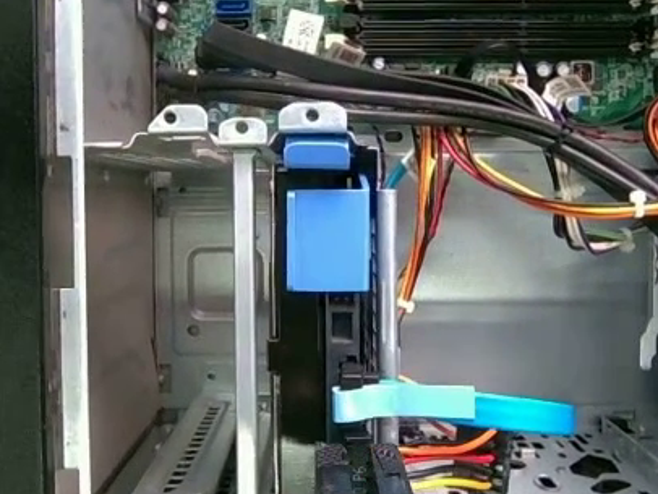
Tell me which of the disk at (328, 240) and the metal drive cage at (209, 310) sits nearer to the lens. The disk
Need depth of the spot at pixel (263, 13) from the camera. ~29.5 cm
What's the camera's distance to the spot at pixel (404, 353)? ~32.6 cm
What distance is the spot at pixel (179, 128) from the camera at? ~16.0 cm
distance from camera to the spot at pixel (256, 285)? ~17.1 cm
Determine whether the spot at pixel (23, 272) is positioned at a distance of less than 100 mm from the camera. Nope
